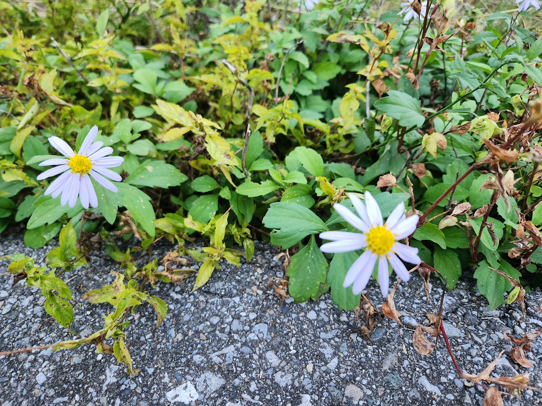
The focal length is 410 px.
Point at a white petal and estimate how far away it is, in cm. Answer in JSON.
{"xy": [342, 246], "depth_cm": 12.5}
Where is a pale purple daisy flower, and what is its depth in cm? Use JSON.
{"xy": [374, 242], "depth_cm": 12.7}
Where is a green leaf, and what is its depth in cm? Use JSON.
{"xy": [307, 272], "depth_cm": 16.0}
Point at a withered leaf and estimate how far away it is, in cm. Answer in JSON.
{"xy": [391, 307], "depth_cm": 14.6}
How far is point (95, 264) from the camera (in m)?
0.184
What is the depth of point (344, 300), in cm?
15.2
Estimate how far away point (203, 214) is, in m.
0.185
